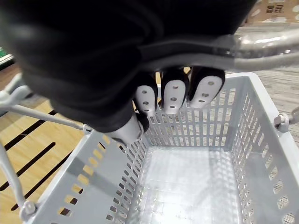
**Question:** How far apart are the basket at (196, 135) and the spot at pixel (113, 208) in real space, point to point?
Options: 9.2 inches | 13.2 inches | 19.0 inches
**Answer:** 9.2 inches

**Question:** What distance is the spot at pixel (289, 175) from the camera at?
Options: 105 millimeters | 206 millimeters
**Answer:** 105 millimeters

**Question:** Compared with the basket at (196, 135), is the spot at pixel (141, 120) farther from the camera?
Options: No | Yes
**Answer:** No

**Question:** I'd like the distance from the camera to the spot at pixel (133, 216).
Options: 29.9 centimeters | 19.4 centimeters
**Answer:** 29.9 centimeters

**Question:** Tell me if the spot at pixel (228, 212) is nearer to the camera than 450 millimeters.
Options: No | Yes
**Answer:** Yes

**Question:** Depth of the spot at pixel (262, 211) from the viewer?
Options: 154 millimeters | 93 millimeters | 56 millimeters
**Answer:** 154 millimeters

